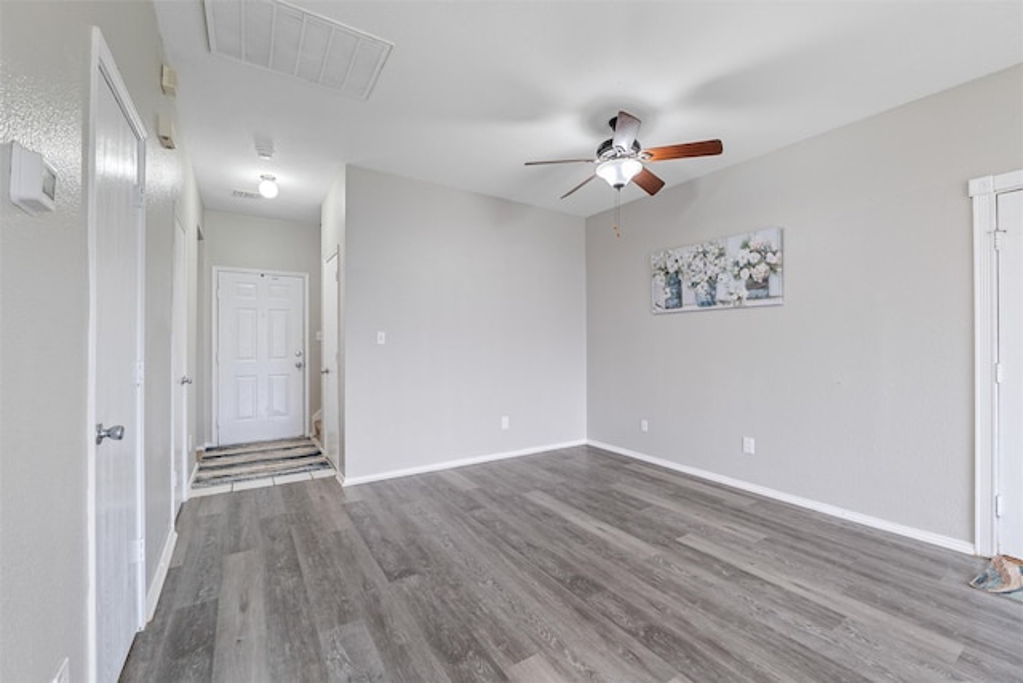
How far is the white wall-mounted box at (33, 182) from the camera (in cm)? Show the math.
Opposite edges: (30, 149), (30, 214)
True size ≈ 12.6 cm
Apparent size = 214 - 149 = 65 px
Focal length ≈ 430 px
Depth = focal length * true size / apparent size = 430 * 12.6 / 65 = 83.4 cm
